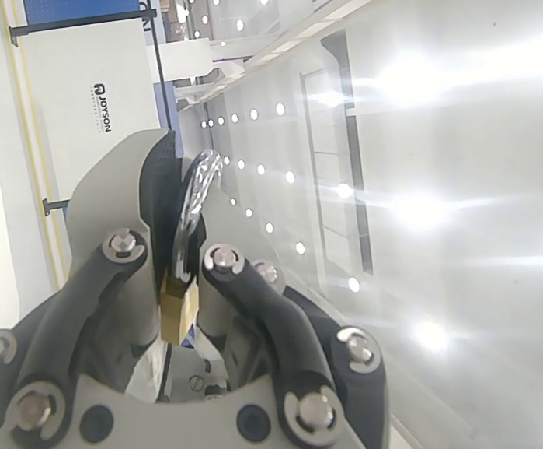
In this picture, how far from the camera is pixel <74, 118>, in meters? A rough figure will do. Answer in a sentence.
The range from the camera to pixel <74, 118> is 2.74 m.
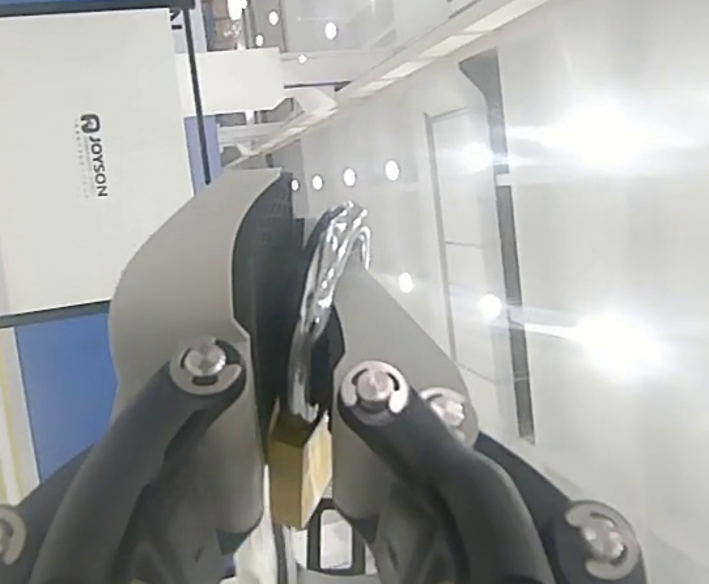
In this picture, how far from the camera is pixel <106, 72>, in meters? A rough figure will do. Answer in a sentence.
The range from the camera to pixel <106, 72> is 2.87 m.
